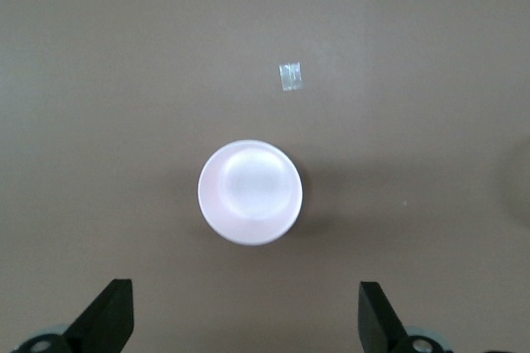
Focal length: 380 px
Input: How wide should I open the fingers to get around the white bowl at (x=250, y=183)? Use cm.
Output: around 12.2cm
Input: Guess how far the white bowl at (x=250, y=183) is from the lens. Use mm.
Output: around 476mm
